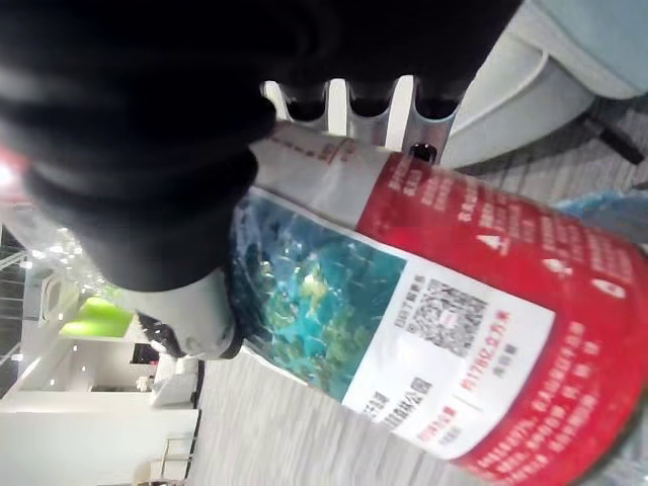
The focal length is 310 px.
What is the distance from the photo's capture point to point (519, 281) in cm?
7.7

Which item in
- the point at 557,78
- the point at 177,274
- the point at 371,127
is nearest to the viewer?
the point at 177,274

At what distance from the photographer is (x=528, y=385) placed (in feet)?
0.244

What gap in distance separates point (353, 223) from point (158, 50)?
0.051 meters

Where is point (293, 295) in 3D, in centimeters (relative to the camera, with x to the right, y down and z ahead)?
(-0.6, 1.1, 8.0)

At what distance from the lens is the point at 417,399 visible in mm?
81

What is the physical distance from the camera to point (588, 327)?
7.0 cm

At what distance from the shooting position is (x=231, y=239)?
6.9cm

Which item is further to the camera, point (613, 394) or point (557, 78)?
point (557, 78)

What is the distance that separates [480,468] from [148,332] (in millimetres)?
97

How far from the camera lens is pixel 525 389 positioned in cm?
7.5

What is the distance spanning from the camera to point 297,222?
7.6 cm

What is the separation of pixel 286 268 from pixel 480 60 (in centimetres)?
6.5

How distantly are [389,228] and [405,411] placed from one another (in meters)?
0.050

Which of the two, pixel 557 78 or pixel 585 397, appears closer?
pixel 585 397

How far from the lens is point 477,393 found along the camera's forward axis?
0.256 feet

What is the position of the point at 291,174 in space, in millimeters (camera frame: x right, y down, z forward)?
(-7, -21, 79)

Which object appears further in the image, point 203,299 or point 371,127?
point 371,127

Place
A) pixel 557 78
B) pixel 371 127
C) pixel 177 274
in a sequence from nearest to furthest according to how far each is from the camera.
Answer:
1. pixel 177 274
2. pixel 371 127
3. pixel 557 78

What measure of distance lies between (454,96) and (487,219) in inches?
1.43

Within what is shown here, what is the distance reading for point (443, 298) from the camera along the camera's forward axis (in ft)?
0.263

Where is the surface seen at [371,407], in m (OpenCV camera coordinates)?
(0.016, 0.044, 0.088)
